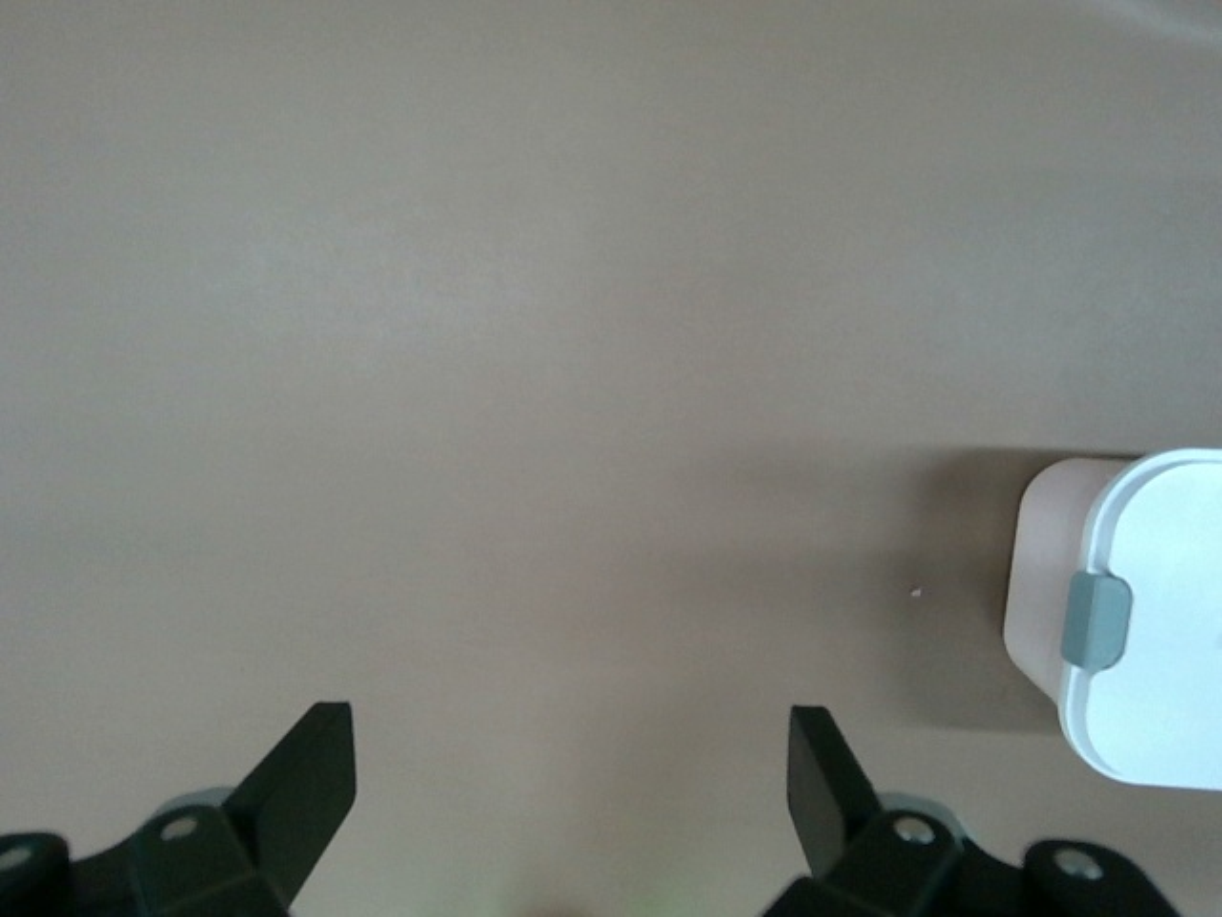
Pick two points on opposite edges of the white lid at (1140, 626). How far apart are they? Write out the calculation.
Real size ~ 22.7 cm
Edges: (1140, 461), (1140, 782)
Apparent size = 782 - 461 = 321 px
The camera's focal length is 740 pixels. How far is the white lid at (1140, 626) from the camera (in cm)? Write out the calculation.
Depth = focal length * real size / apparent size = 740 * 22.7 / 321 = 52.3 cm
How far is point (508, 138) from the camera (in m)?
0.597
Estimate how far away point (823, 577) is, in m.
0.649
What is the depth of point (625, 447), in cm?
63.3
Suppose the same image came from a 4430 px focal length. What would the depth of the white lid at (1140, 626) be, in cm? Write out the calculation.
Depth = focal length * real size / apparent size = 4430 * 22.7 / 321 = 313.3 cm
